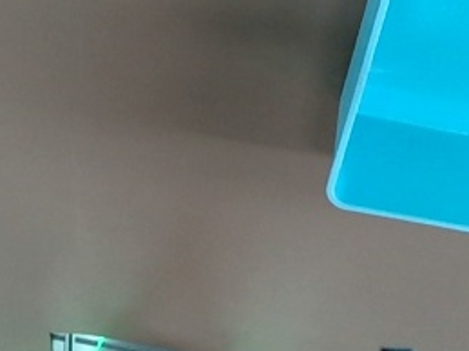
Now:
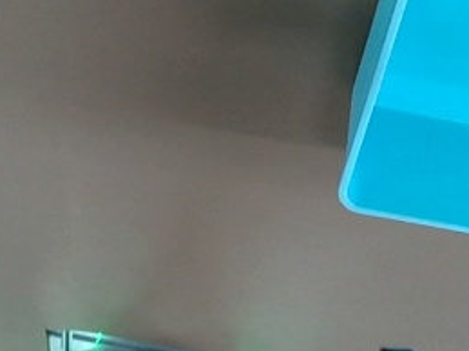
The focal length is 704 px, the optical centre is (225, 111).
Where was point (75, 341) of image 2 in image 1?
[77, 344]
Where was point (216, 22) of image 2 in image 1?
[214, 37]
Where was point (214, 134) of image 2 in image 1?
[212, 142]
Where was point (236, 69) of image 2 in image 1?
[232, 80]
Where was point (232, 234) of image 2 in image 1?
[228, 237]
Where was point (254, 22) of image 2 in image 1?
[249, 37]
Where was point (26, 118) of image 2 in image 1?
[35, 127]
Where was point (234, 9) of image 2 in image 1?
[231, 25]
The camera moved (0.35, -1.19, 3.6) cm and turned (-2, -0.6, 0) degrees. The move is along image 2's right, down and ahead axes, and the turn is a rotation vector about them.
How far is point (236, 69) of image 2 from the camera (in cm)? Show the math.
Match in image 1: (232, 80)
Lens distortion: small
Corrected for the turn = (232, 80) rotated by (2, 0.6, 0) degrees = (239, 55)
Disparity in y = 55 - 69 = -14 px
Pixels from centre = 55 - 111 = -56 px
Depth = (focal length * move down - pixels from centre * move ahead) / disparity = (704 * (-1.19) - (-56) * 3.6) / (-14) = (-837.76 - (-201.6)) / (-14) = -636.16 / (-14) = 45.4 cm
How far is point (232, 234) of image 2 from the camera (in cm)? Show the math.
Match in image 1: (228, 237)
Lens distortion: small
Corrected for the turn = (228, 237) rotated by (2, 0.6, 0) degrees = (235, 212)
Disparity in y = 212 - 234 = -22 px
Pixels from centre = 212 - 111 = 101 px
Depth = (focal length * move down - pixels from centre * move ahead) / disparity = (704 * (-1.19) - 101 * 3.6) / (-22) = (-837.76 - 363.6) / (-22) = -1201.36 / (-22) = 54.6 cm
